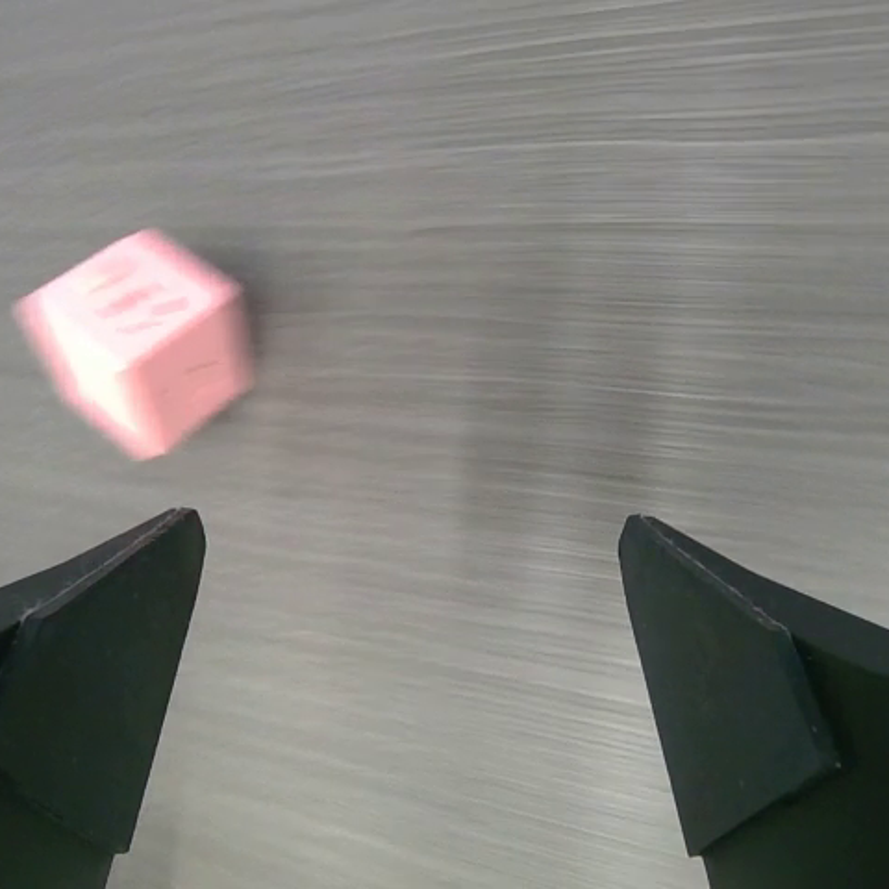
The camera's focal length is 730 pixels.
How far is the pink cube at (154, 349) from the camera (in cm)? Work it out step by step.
Physical span ≈ 8.2 cm
Edge pixels: (96, 252), (200, 425)
Span in the image = √((200 − 96)² + (425 − 252)²) = 202 px
Depth = focal length × physical span ÷ span in the image = 730 × 8.2 ÷ 202 = 29.6 cm
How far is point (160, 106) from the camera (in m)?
0.36
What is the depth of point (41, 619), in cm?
8.8
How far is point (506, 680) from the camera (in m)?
0.29
